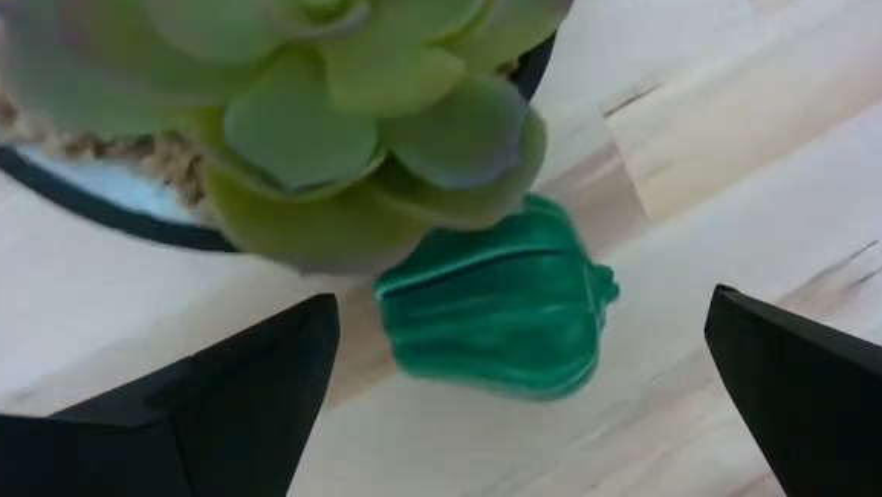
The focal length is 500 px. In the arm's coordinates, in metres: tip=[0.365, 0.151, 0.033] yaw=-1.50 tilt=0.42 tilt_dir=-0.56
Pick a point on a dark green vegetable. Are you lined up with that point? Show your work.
Dark green vegetable: pixel (499, 302)
Where the gripper would land: (519, 313)
Gap right in the picture ≈ -0.005 m
Gap up in the picture ≈ 0.002 m
Picture right, in the arm's axes = (cos(yaw), sin(yaw)) = (cos(-1.50), sin(-1.50)) = (0.071, -0.997)
Picture up, in the arm's axes = (-sin(yaw), cos(yaw)) = (0.997, 0.071)
Move = gap right · picture right + gap up · picture up = -0.005 · (0.071, -0.997) + 0.002 · (0.997, 0.071) = (0.002, 0.005) m
Goal = tip + move = (0.365, 0.151) + (0.002, 0.005) = (0.367, 0.156) m
Length of the move = √(0.002² + 0.005²) = 0.005 m
Lined up (within 0.02 m)? 0.005 < 0.02, so yes
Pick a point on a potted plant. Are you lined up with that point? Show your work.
Potted plant: pixel (309, 86)
Where the gripper would land: (519, 313)
Gap right in the picture ≈ -0.041 m
Gap up in the picture ≈ 0.037 m
Picture right, in the arm's axes = (cos(yaw), sin(yaw)) = (cos(-1.50), sin(-1.50)) = (0.071, -0.997)
Picture up, in the arm's axes = (-sin(yaw), cos(yaw)) = (0.997, 0.071)
Move = gap right · picture right + gap up · picture up = -0.041 · (0.071, -0.997) + 0.037 · (0.997, 0.071) = (0.034, 0.044) m
Goal = tip + move = (0.365, 0.151) + (0.034, 0.044) = (0.399, 0.195) m
Length of the move = √(0.034² + 0.044²) = 0.056 m
Lined up (within 0.02 m)? 0.056 ≥ 0.02, so no
